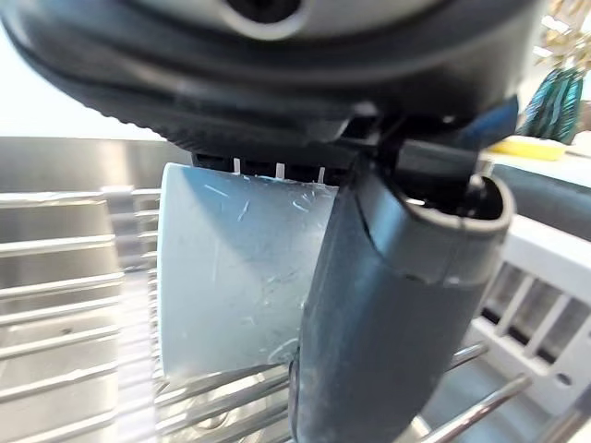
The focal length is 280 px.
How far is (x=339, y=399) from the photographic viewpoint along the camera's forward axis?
6.4 centimetres

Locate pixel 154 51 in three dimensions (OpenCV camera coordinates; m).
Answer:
(-0.025, -0.029, 0.045)

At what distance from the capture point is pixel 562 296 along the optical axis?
0.536 ft

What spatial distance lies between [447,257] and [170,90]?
0.183ft

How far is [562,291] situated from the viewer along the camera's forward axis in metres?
0.164

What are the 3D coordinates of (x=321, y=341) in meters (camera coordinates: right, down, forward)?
(0.003, 0.024, 0.062)

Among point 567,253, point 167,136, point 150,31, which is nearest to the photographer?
point 150,31

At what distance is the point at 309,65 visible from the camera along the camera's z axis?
0.044m

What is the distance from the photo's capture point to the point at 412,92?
1.80 inches

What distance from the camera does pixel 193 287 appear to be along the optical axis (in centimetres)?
8.3

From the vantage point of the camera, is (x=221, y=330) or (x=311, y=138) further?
(x=221, y=330)

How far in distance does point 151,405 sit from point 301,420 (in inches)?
2.02

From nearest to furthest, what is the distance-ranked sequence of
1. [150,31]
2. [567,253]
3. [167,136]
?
[150,31]
[167,136]
[567,253]

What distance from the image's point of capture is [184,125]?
5.7cm

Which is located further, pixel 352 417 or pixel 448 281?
pixel 352 417

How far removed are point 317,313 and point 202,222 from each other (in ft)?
0.137

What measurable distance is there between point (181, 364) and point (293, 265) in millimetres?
44

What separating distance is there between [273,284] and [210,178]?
0.121 feet

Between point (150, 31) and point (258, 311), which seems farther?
point (258, 311)

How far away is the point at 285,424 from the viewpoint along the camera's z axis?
4.44 inches

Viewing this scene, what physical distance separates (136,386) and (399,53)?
0.121 meters

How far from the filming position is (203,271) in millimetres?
82

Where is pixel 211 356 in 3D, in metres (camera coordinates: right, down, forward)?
(-0.031, 0.039, 0.089)
